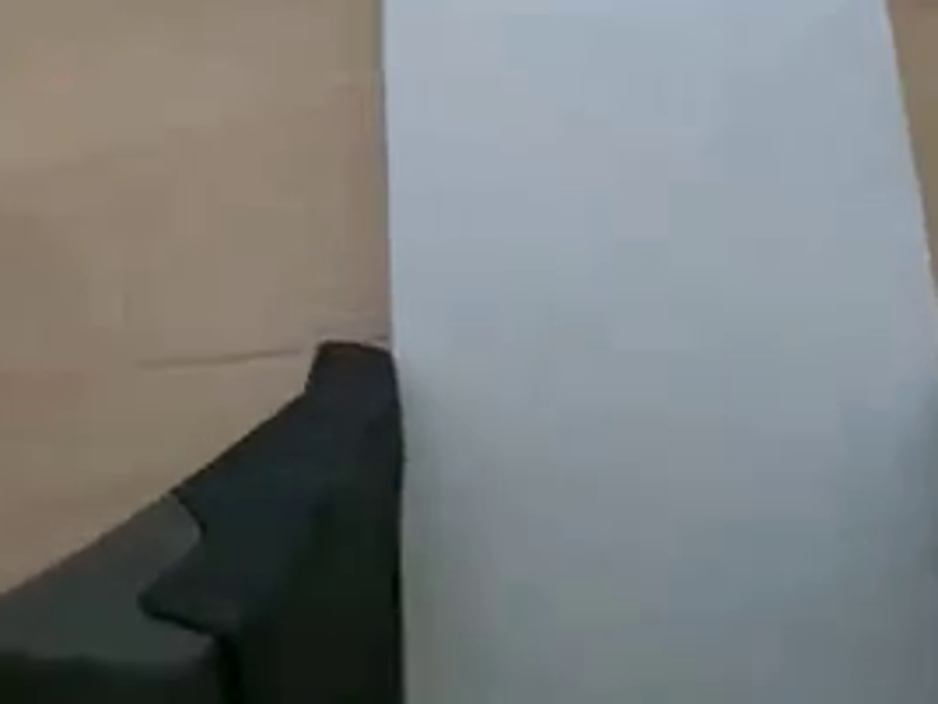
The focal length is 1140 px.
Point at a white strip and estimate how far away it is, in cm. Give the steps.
Position in the image: (649, 197)
Opposite edges: (390, 208), (918, 187)
Size in the image = √((918 - 390)² + (208 - 187)²) = 528 px
Actual size ≈ 4.7 cm
Depth = focal length × actual size / size in the image = 1140 × 4.7 / 528 = 10.1 cm
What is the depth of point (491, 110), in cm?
10.4
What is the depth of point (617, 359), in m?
0.096
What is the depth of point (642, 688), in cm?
8.8
